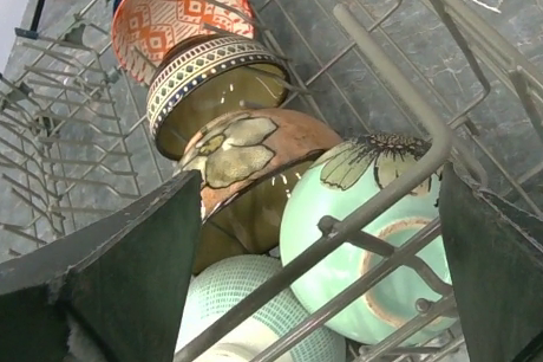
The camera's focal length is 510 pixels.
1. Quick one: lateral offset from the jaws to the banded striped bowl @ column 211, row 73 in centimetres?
left by 7.3
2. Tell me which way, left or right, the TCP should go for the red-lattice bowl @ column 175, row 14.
left
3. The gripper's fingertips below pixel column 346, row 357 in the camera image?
No.
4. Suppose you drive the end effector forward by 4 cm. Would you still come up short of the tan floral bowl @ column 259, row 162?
Yes.
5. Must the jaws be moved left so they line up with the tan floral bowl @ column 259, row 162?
Yes.
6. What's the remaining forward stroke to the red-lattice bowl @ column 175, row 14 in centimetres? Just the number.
24.6
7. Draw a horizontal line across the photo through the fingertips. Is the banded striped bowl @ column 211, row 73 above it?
Yes.
